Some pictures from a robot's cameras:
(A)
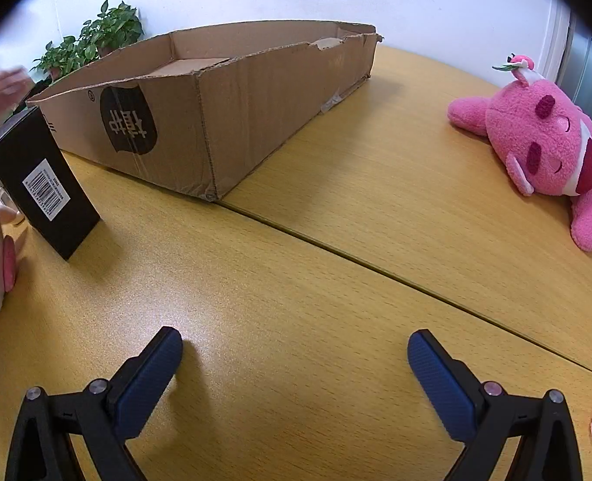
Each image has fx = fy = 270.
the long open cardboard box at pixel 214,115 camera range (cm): 12
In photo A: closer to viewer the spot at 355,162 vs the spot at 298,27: spot at 355,162
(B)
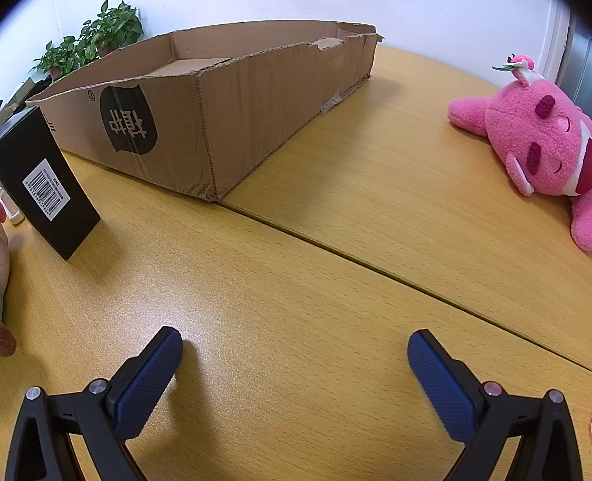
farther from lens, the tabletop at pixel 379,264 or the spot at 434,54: spot at 434,54
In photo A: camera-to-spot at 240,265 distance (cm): 13
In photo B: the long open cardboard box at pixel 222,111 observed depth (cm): 12
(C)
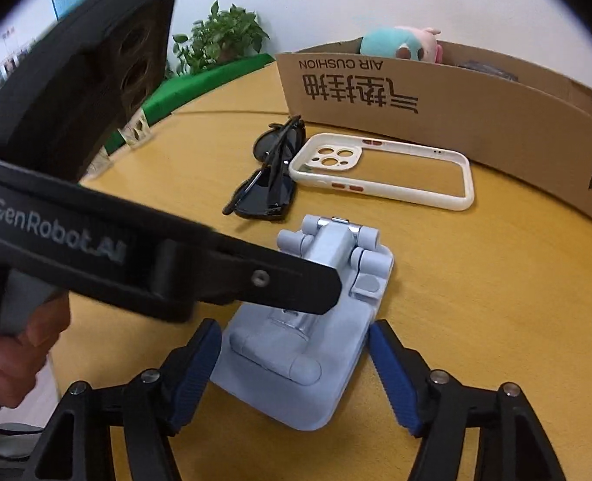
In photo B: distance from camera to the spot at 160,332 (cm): 9
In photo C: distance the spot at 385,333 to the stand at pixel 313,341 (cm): 3
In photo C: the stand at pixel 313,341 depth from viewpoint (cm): 12
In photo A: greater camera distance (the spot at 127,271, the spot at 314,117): spot at 314,117
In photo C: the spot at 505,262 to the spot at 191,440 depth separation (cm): 3
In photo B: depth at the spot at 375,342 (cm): 11
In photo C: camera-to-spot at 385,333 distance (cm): 10
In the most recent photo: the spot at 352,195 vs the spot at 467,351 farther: spot at 352,195
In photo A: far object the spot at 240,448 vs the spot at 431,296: spot at 431,296
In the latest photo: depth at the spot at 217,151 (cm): 31
